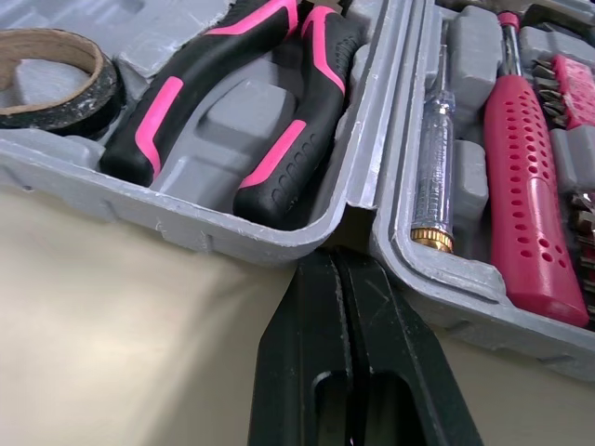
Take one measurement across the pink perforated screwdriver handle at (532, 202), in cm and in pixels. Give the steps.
Physical size ≈ 1.9 cm
Edge pixels: (491, 212), (556, 198)
Size in pixels = √((556 − 491)² + (212 − 198)²) = 66 px
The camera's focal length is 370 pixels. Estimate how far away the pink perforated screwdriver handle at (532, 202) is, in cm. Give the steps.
Depth = focal length × physical size ÷ size in pixels = 370 × 1.9 ÷ 66 = 10.7 cm
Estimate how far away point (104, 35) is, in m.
0.114
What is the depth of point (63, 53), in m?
0.098
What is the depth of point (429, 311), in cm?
8.3
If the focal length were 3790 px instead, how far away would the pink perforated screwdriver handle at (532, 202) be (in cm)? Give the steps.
Depth = focal length × physical size ÷ size in pixels = 3790 × 1.9 ÷ 66 = 109.1 cm
